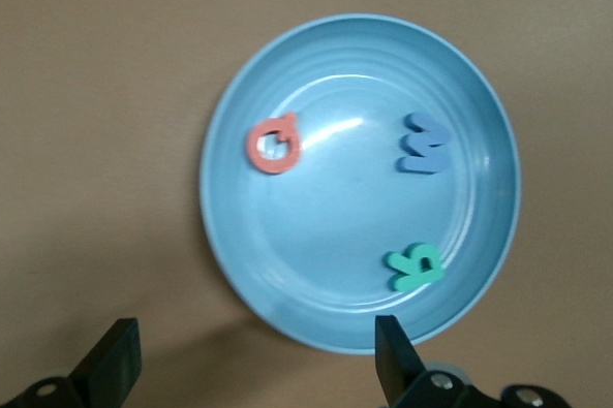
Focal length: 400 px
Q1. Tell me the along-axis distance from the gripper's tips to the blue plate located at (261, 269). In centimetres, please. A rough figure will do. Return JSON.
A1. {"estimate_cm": 7}

